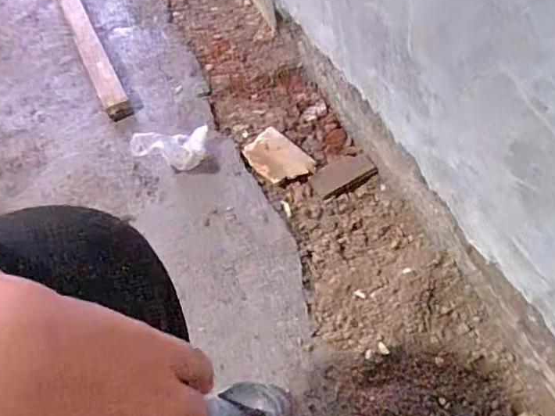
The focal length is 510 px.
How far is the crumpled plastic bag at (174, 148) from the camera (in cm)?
103.7
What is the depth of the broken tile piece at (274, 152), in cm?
109.6
